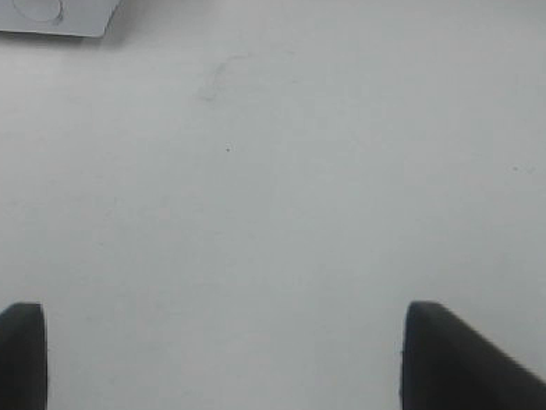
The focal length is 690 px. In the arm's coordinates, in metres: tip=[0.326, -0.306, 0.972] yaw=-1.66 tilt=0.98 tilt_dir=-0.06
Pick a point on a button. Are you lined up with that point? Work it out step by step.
Button: pixel (35, 0)
Going straight down, the gripper lands: below the image
Offset right in the image ≈ -0.139 m
Offset up in the image ≈ 0.347 m
Image right, in the arm's axes = (cos(yaw), sin(yaw)) = (cos(-1.66), sin(-1.66)) = (-0.089, -0.996)
Image up, in the arm's axes = (-sin(yaw), cos(yaw)) = (0.996, -0.089)
Move = offset right × image right + offset up × image up = -0.139 × (-0.089, -0.996) + 0.347 × (0.996, -0.089) = (0.358, 0.108) m
New position = tip + move = (0.326, -0.306) + (0.358, 0.108) = (0.684, -0.198) m
Distance to move = √(0.358² + 0.108²) = 0.374 m
Lined up (within 0.02 m)? 0.374 ≥ 0.02, so no
